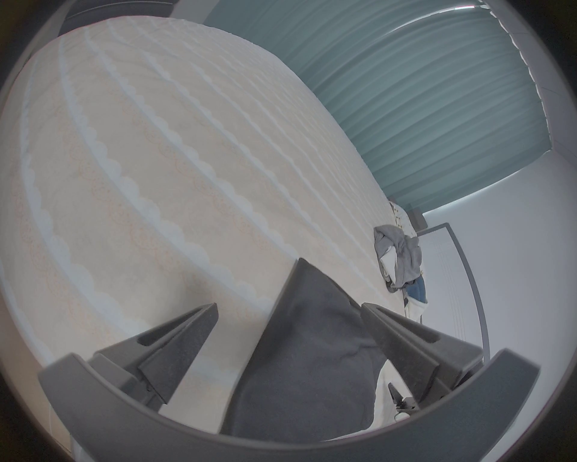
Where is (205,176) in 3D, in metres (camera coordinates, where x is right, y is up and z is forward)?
(-0.089, 0.060, 0.154)

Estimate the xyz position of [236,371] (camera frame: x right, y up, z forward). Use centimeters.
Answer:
(-4.4, -12.4, 10.5)

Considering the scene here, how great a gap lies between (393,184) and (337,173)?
4.516ft

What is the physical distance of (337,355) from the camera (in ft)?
0.56

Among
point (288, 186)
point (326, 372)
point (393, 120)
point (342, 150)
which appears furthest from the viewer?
point (393, 120)

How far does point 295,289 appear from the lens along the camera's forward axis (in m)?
0.17

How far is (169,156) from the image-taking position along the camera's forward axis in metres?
0.13

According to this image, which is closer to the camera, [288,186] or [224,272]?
[224,272]

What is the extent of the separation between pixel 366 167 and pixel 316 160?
2.832 feet

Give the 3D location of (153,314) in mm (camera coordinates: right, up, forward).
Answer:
(-98, -61, 83)

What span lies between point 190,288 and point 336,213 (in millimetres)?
307

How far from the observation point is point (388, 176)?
136.4 cm

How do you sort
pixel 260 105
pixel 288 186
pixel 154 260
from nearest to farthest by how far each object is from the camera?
pixel 154 260, pixel 288 186, pixel 260 105

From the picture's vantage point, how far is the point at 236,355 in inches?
4.42

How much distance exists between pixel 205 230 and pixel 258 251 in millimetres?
61

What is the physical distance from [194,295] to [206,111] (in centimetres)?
24.6

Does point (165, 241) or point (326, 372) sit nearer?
point (165, 241)

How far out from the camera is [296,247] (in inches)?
8.44

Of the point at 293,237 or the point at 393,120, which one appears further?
the point at 393,120

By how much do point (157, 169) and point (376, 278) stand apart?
506 mm

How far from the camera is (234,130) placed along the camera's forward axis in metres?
0.21

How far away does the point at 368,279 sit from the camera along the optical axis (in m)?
0.35

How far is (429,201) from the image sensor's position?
1.32 metres
